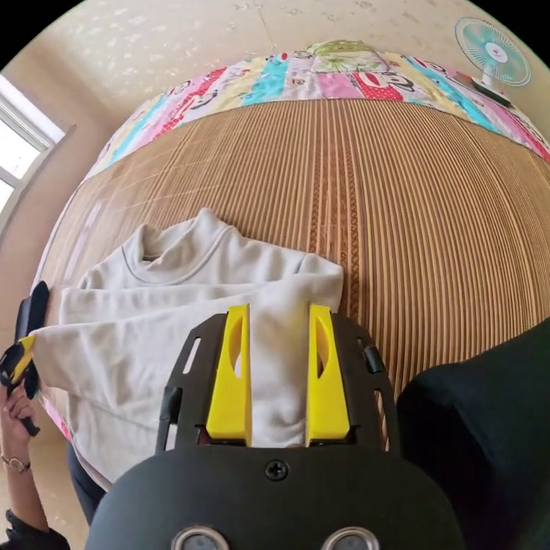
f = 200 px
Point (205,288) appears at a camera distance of two hundred seventy-two millimetres.
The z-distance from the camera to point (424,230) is two hundred fifty-two millimetres.
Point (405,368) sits one hundred ninety-one millimetres from the camera.
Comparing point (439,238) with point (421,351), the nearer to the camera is point (421,351).
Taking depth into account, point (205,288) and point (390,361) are two hundred fifty-five millimetres apart.
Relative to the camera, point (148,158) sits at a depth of five hundred seventy-two millimetres.
